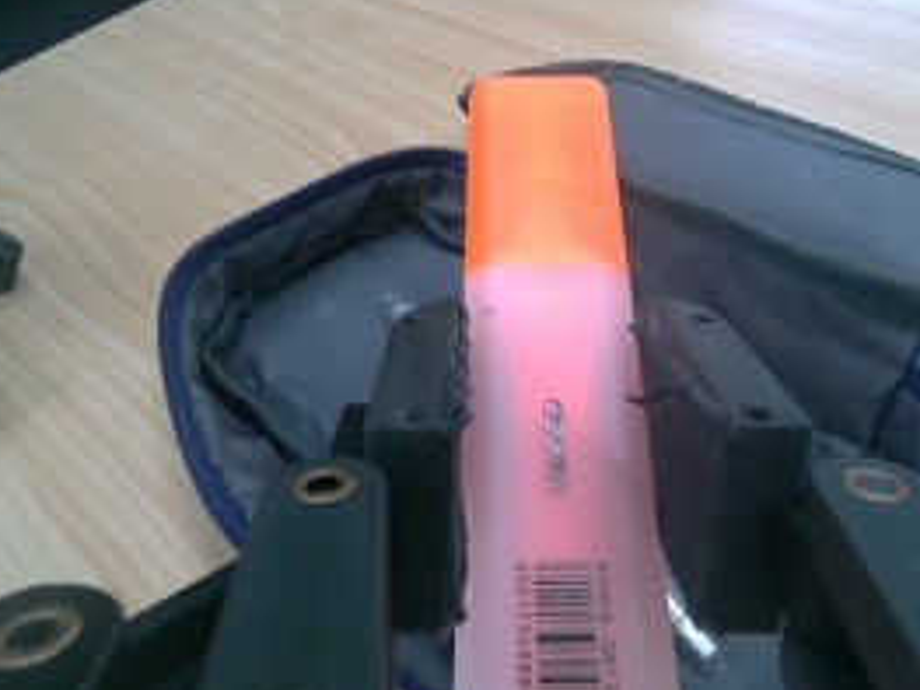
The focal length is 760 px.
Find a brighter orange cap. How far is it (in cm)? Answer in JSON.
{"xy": [543, 176], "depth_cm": 9.6}
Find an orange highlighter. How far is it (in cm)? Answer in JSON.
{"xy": [564, 646], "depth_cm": 6.9}
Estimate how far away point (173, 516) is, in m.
0.222
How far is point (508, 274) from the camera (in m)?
0.089
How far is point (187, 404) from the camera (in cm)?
20.0
